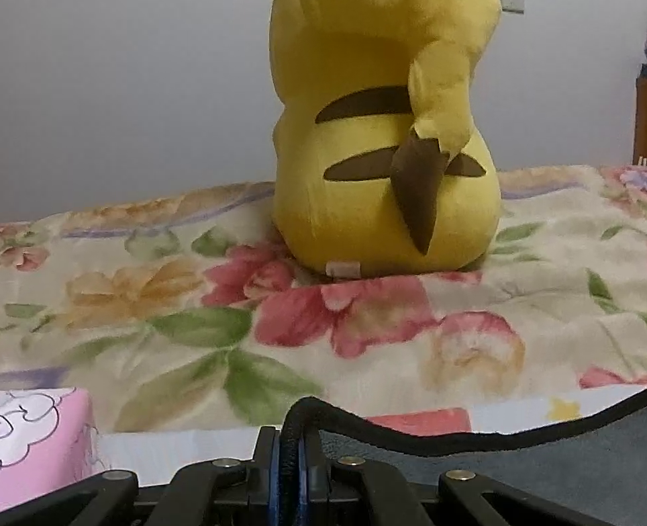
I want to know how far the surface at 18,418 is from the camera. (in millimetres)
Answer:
161 millimetres
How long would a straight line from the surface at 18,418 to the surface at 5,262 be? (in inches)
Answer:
17.4 inches
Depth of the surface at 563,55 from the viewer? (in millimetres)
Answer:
1418 millimetres
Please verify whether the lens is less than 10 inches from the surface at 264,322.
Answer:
no
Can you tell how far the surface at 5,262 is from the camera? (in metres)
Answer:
0.512 metres
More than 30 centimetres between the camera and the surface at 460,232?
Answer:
yes
